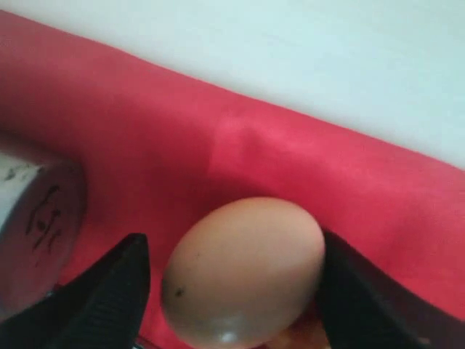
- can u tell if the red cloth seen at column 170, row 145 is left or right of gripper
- It's left for the red cloth seen at column 170, row 145.
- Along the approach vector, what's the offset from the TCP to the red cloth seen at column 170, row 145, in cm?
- Looks like 1.9 cm.
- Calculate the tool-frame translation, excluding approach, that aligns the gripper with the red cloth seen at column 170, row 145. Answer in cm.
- Move 2.1 cm to the left and 3.3 cm up.
